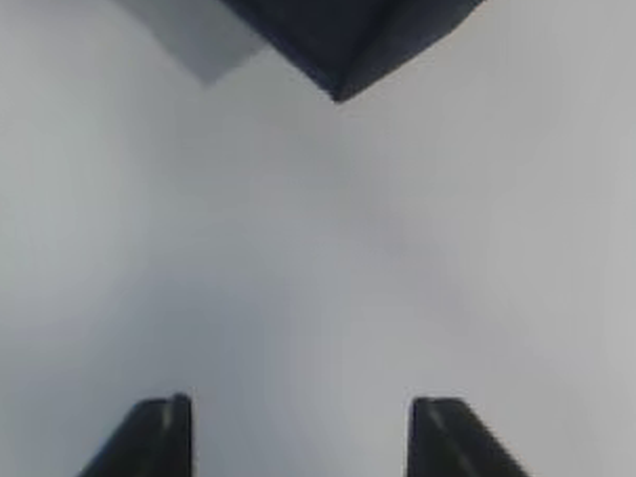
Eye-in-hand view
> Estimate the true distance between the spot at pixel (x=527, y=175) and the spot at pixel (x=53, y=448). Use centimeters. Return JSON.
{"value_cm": 15.9}
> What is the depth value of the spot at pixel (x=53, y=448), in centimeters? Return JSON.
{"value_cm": 27.2}
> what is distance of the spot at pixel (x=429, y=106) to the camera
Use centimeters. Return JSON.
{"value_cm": 31.3}
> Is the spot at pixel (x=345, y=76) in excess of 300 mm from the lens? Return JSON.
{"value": false}
